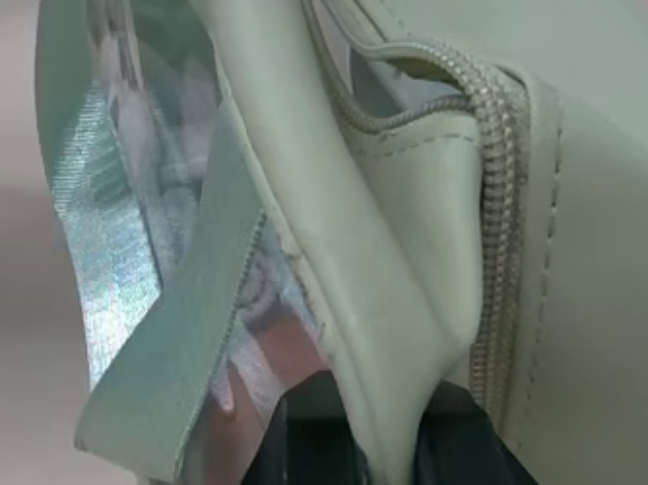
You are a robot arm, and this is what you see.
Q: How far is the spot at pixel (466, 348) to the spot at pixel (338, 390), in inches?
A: Roughly 0.6 in in a straight line.
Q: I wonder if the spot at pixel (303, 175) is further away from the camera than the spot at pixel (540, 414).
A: no
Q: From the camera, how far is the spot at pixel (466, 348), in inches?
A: Depth: 3.4 in.
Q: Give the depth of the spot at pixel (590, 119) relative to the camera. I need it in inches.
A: I'd say 3.7 in.
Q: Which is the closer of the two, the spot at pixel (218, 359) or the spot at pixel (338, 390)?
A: The spot at pixel (338, 390).
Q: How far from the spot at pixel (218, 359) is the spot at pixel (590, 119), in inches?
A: The distance is about 2.7 in.
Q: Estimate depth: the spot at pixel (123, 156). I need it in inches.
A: Approximately 8.2 in.
